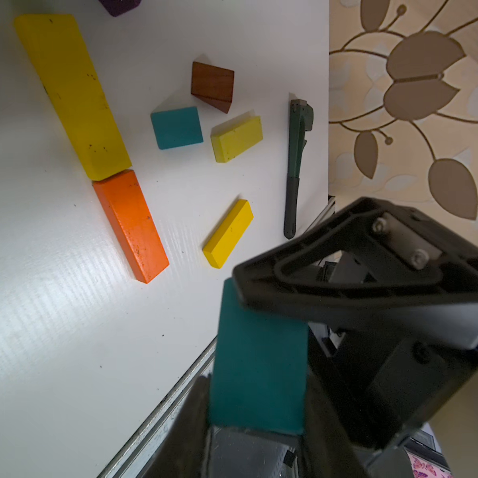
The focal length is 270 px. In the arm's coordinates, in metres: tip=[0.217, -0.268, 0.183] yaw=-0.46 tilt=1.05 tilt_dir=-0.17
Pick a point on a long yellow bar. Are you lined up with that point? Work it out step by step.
Long yellow bar: pixel (48, 34)
Spot straight below the gripper: (41, 289)
Error right in the image ≈ 0.018 m
Error up in the image ≈ 0.146 m
Image right, in the arm's axes = (cos(yaw), sin(yaw)) = (cos(-0.46), sin(-0.46)) = (0.896, -0.444)
Image up, in the arm's axes = (-sin(yaw), cos(yaw)) = (0.444, 0.896)
Move = error right × image right + error up × image up = 0.018 × (0.896, -0.444) + 0.146 × (0.444, 0.896) = (0.081, 0.123) m
Target = tip + move = (0.217, -0.268) + (0.081, 0.123) = (0.298, -0.145) m
Length of the move = √(0.081² + 0.123²) = 0.147 m
Lined up (within 0.02 m)? 0.147 ≥ 0.02, so no
